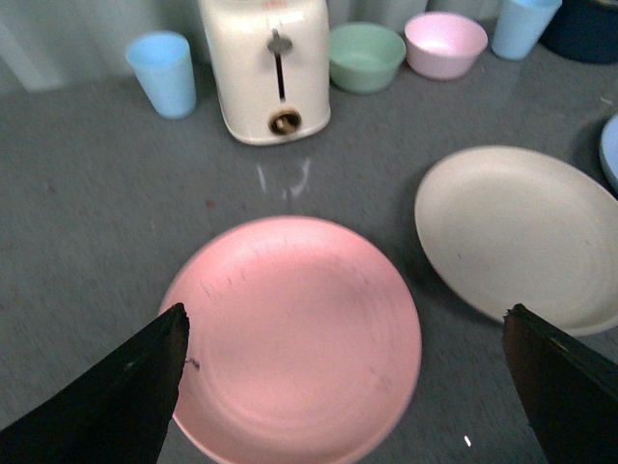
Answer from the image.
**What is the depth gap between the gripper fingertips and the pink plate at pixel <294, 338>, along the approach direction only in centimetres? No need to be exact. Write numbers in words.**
Eighteen centimetres.

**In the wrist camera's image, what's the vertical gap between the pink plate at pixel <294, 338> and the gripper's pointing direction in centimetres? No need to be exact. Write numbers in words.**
Down eighteen centimetres.

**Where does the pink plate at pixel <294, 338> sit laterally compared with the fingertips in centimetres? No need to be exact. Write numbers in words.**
Left two centimetres.

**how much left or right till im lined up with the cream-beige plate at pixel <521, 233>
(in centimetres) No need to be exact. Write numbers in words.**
Right twenty-two centimetres.

